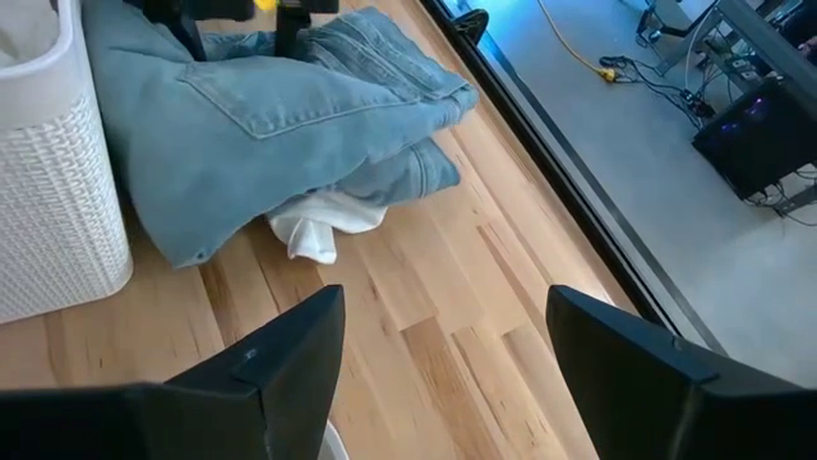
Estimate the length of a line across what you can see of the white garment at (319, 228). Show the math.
Actual size ≈ 7.4 cm
Edges: (287, 248), (363, 202)
Size in pixels = √((363 − 287)² + (248 − 202)²) = 89 px
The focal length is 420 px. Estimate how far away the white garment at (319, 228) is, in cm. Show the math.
Depth = focal length × actual size / size in pixels = 420 × 7.4 / 89 = 34.9 cm
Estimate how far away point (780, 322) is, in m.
1.97
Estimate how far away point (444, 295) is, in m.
0.40
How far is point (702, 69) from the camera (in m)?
2.80
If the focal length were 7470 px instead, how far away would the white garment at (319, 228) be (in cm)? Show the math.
Depth = focal length × actual size / size in pixels = 7470 × 7.4 / 89 = 621.1 cm
